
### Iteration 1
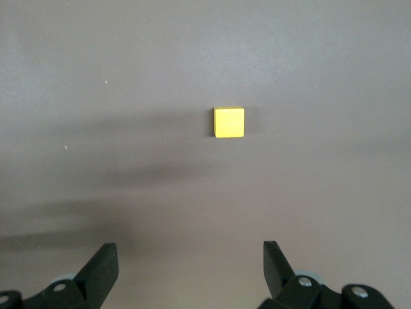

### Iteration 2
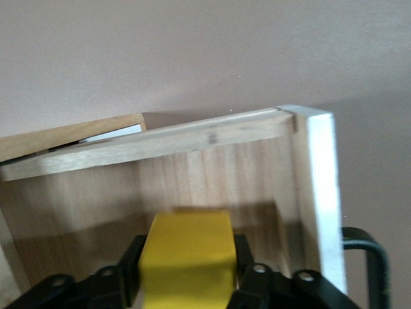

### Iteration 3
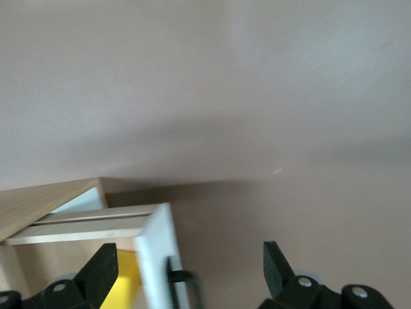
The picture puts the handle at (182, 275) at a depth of 11.6 inches.
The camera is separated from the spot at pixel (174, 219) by 17.3 inches.
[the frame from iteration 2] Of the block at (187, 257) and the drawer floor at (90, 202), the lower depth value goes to the block.
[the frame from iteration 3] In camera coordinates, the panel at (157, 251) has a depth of 10.9 inches.
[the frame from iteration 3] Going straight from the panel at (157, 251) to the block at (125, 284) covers 2.5 inches.
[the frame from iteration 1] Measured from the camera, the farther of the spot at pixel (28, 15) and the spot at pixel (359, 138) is the spot at pixel (359, 138).
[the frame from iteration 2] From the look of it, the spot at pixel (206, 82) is 10.8 inches from the camera.
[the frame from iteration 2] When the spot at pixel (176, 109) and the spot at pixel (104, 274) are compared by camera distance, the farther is the spot at pixel (176, 109).
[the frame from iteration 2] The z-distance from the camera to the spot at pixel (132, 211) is 6.6 inches.
